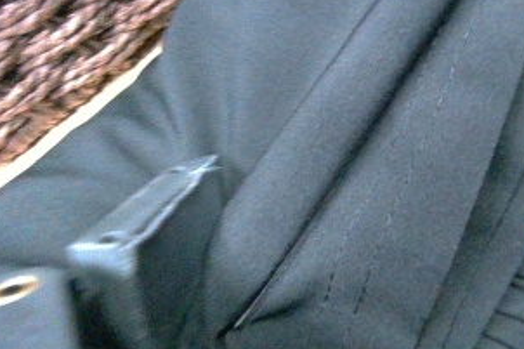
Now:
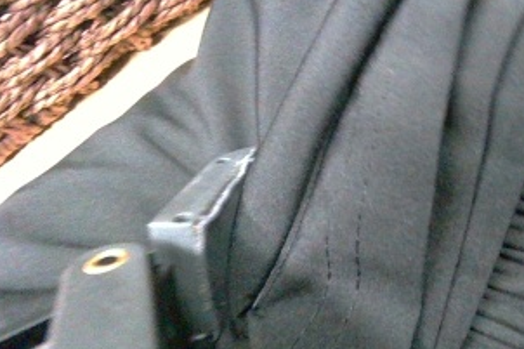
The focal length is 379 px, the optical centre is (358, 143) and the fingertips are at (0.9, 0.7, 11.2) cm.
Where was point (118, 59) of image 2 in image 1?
[152, 36]
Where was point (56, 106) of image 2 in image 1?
[85, 88]
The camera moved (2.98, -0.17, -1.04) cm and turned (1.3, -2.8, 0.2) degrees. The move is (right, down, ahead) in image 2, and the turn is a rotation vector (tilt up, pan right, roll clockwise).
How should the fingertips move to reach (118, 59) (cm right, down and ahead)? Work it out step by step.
Match in image 1: (152, 36)
Lens distortion: small
With the camera's turn undone = (152, 36) rotated by (-1.3, 2.8, -0.2) degrees = (176, 48)
Parallax in x = 176 - 118 = 58 px
Pixels from centre = 176 - 358 = -182 px
Depth = (focal length · move right - pixels from centre · move ahead) / parallax = (379 · 2.98 - (-182) · (-1.04)) / 58 = (1129.42 - 189.28) / 58 = 940.14 / 58 = 16.2 cm
Right of the camera = (x - centre x) · depth / focal length = (118 - 358) · 16.2 / 379 = -10.3 cm
Down from the camera = (y - centre y) · depth / focal length = (59 - 143) · 16.2 / 379 = -3.6 cm
From the fingertips = (right, down, depth) - fingertips = (-10.3, -3.6, 16.2) - (0.9, 0.7, 11.2) = (-11.2, -4.3, 5.0) cm
Between the fingers? no
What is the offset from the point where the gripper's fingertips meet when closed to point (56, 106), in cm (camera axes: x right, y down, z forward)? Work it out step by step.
Match in image 1: (85, 88)
Lens distortion: small
With the camera's turn undone = (85, 88) rotated by (-1.3, 2.8, -0.2) degrees = (113, 99)
Parallax in x = 113 - 56 = 57 px
Pixels from centre = 113 - 358 = -245 px
Depth = (focal length · move right - pixels from centre · move ahead) / parallax = (379 · 2.98 - (-245) · (-1.04)) / 57 = (1129.42 - 254.8) / 57 = 874.62 / 57 = 15.3 cm
Right of the camera = (x - centre x) · depth / focal length = (56 - 358) · 15.3 / 379 = -12.2 cm
Down from the camera = (y - centre y) · depth / focal length = (106 - 143) · 15.3 / 379 = -1.5 cm
From the fingertips = (right, down, depth) - fingertips = (-12.2, -1.5, 15.3) - (0.9, 0.7, 11.2) = (-13.1, -2.2, 4.1) cm
Between the fingers? no
